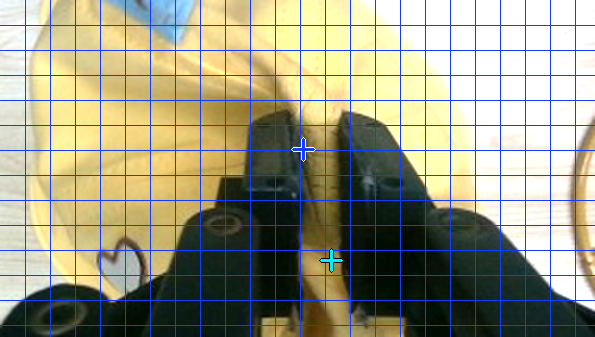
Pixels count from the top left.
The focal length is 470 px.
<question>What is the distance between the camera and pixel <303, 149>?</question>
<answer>10.1 cm</answer>
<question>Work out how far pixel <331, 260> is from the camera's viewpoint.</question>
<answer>9.9 cm</answer>
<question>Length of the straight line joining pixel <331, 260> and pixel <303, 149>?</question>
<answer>2.4 cm</answer>
